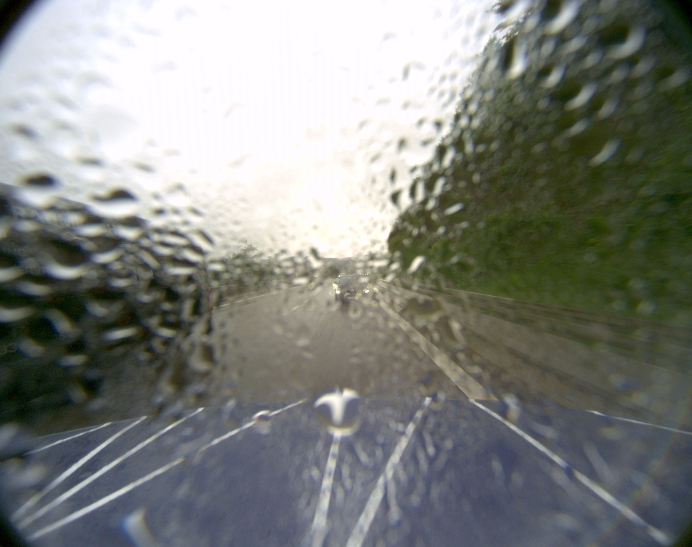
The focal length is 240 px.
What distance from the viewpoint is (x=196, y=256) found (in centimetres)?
538

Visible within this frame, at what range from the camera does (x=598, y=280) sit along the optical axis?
506cm

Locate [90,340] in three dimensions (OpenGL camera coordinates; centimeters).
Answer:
(-336, -84, -318)

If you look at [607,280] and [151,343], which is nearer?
[151,343]

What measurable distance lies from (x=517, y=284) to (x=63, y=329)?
11111mm

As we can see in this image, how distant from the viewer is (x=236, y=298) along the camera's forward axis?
15892 mm

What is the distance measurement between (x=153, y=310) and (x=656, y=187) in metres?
10.7

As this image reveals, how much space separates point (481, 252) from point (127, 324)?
11285 mm

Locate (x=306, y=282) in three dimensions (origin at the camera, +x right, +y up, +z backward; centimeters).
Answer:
(-652, -98, -3911)

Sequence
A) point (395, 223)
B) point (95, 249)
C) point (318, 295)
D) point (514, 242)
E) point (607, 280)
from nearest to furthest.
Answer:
1. point (95, 249)
2. point (607, 280)
3. point (514, 242)
4. point (318, 295)
5. point (395, 223)

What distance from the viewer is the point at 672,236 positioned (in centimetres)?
550

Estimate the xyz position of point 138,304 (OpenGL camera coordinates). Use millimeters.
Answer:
(-3293, -437, -3824)

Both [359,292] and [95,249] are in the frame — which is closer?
[95,249]

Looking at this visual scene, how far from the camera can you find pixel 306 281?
3969 cm

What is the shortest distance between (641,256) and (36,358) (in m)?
10.6

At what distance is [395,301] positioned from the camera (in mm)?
12388

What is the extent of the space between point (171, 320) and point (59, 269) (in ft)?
5.97

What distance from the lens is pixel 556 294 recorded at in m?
6.66

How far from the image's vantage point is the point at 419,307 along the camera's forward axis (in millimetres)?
8142

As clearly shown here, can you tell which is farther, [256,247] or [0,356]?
[256,247]

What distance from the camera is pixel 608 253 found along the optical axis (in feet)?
20.2

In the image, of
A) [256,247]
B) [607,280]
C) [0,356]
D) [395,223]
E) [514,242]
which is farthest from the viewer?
[395,223]

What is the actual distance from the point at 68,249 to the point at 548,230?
1276cm
